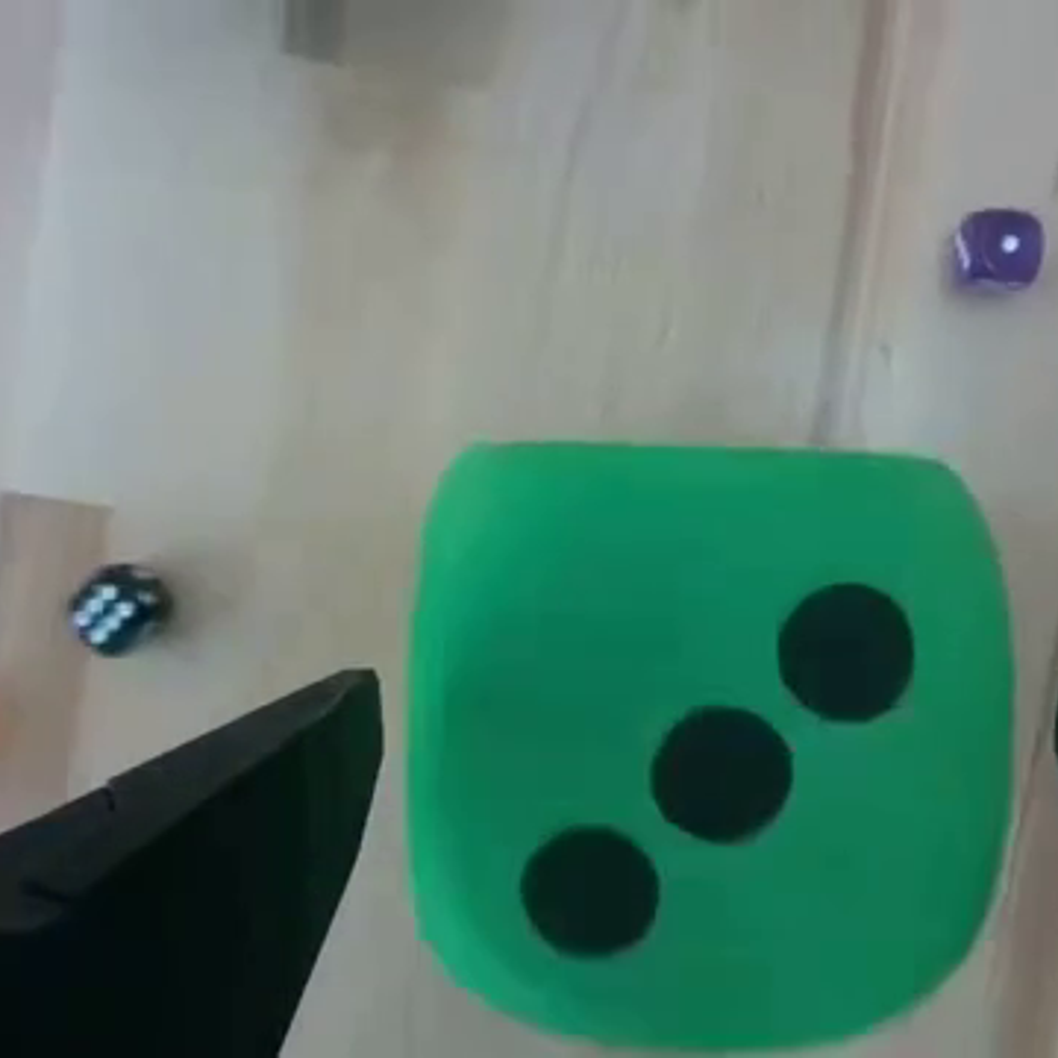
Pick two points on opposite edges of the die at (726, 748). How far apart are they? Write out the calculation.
Actual span: about 7.4 cm
Endpoints: (409, 741), (1009, 755)
Span in pixels = sqrt((1009 - 409)^2 + (755 - 741)^2) = 600 px
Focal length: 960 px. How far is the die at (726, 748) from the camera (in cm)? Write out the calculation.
Depth = focal length * actual span / span in pixels = 960 * 7.4 / 600 = 11.8 cm
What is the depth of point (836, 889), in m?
0.117
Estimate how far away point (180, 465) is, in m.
0.193
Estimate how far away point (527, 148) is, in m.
0.190
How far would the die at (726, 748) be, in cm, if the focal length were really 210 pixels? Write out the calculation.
Depth = focal length * actual span / span in pixels = 210 * 7.4 / 600 = 2.6 cm
